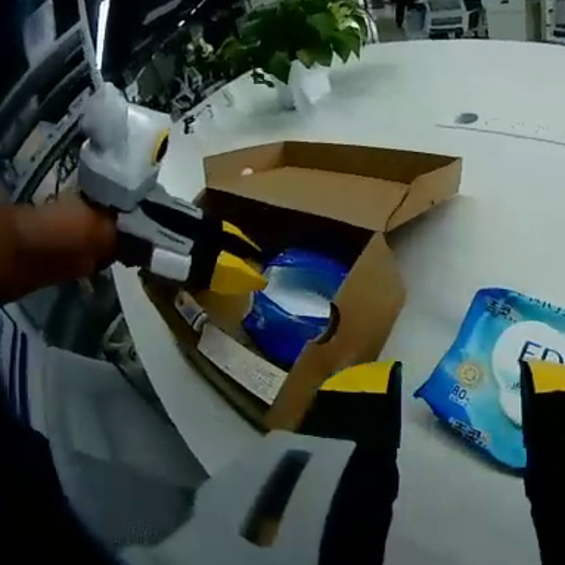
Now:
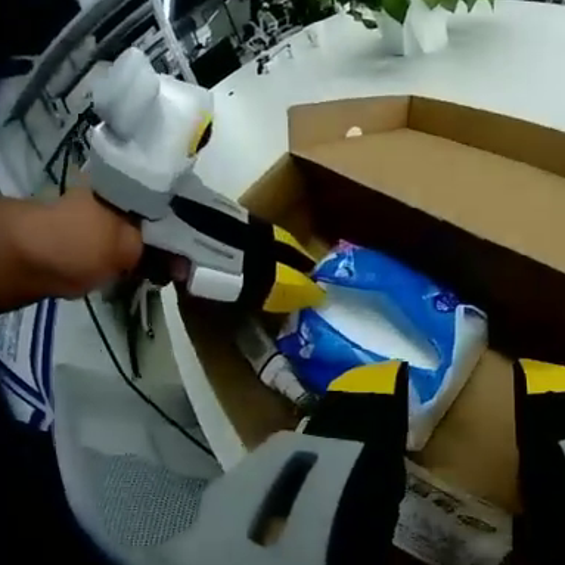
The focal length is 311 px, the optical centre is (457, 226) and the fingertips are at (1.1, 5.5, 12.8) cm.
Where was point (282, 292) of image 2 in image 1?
[222, 272]
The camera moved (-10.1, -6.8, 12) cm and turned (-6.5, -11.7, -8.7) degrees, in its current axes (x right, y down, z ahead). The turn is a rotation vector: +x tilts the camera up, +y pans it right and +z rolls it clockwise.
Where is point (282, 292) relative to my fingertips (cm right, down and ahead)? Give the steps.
In image 1: (222, 272)
Lens distortion: too large to triangulate
Depth ≈ 16.5 cm
Right of the camera ≈ -10.6 cm
Down from the camera ≈ 4.0 cm
Offset = (right, down, depth) - fingertips = (-10.6, 4.0, 16.5) - (1.1, 5.5, 12.8) = (-11.7, -1.5, 3.7) cm
Between the fingers? no
